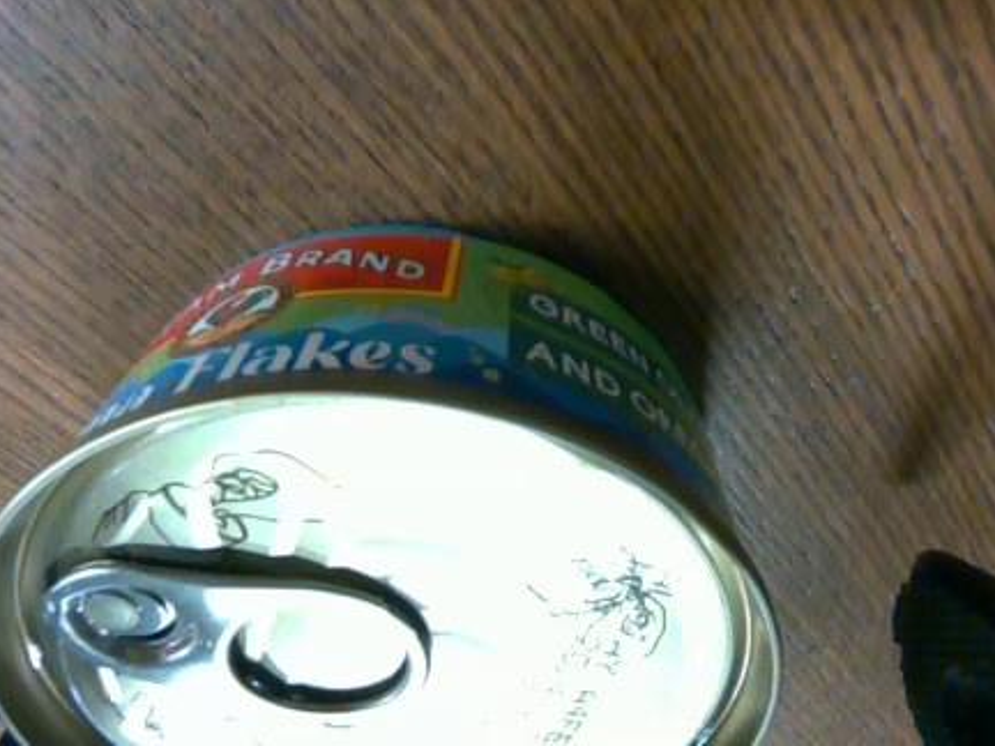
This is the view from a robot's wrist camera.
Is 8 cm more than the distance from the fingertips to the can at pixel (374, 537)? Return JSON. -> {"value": true}
